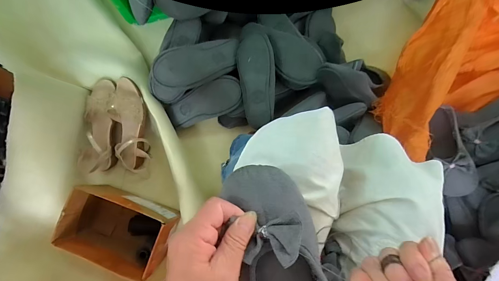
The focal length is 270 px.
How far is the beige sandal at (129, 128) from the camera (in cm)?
71.4
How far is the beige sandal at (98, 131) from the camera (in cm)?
71.8
